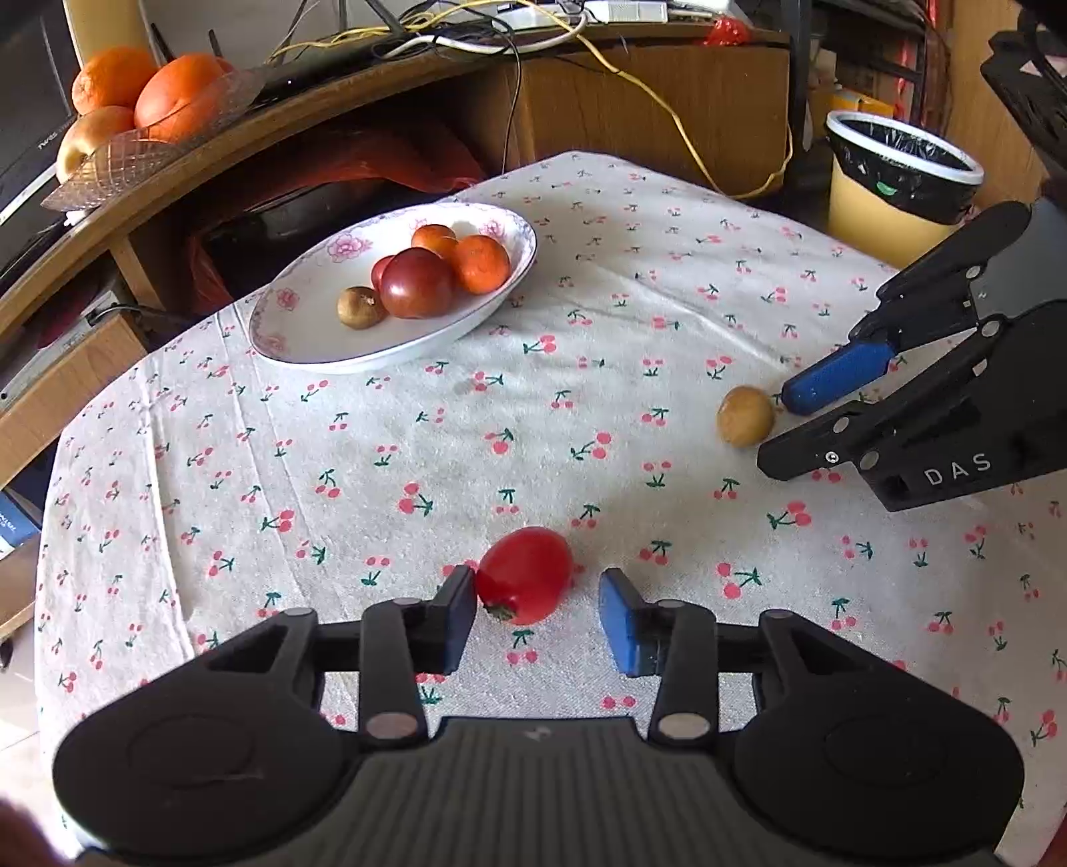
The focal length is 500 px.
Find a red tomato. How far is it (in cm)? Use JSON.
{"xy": [525, 574], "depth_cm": 14.4}
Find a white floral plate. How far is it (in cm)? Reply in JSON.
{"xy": [314, 334], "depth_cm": 27.9}
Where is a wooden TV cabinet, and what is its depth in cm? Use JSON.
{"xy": [374, 87], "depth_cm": 31.6}
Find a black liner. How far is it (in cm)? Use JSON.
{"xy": [894, 181], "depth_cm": 44.4}
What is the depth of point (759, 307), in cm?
25.4
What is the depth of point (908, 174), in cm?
41.9
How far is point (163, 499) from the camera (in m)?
0.220
